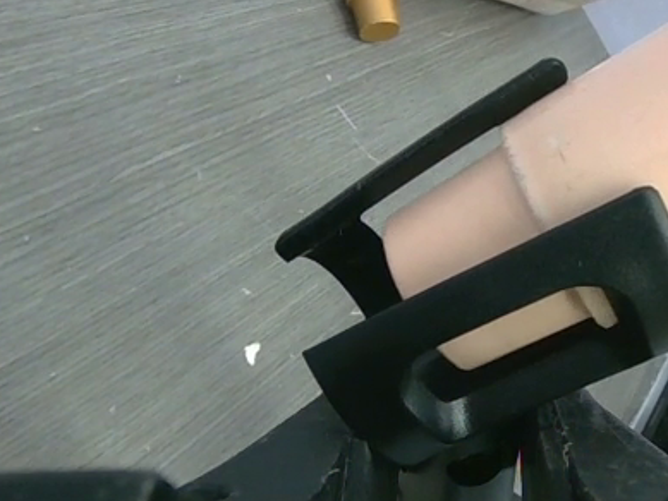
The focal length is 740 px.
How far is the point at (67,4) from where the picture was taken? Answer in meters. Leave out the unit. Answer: 0.335
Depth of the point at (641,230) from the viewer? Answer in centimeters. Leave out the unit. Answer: 7.4
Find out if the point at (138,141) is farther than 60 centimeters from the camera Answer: no
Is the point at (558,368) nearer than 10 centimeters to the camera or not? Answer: yes
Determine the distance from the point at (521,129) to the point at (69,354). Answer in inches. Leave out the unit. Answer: 9.1
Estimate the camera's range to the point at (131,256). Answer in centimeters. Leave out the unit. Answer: 30.9
